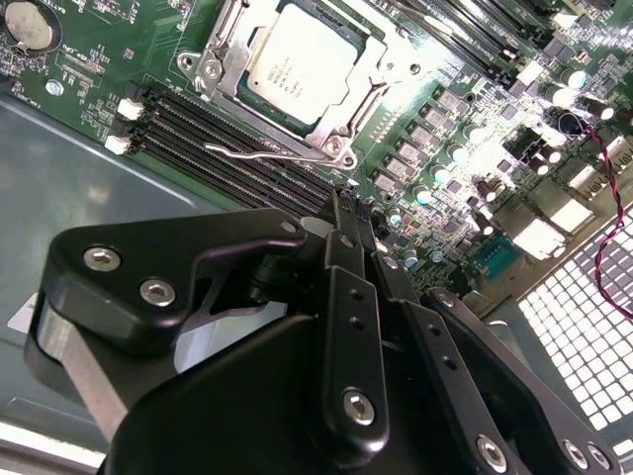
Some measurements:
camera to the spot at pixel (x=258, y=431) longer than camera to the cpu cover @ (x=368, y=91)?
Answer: no
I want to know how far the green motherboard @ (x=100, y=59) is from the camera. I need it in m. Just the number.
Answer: 0.19
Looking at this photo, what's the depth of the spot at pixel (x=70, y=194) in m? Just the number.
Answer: 0.21
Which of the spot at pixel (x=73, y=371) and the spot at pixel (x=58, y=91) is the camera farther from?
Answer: spot at pixel (x=58, y=91)
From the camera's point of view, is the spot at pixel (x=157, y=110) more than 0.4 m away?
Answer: no
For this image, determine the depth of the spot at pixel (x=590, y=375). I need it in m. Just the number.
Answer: 0.16
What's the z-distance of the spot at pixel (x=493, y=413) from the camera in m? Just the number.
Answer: 0.09
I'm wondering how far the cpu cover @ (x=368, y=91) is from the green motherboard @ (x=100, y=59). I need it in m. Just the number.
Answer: 0.13
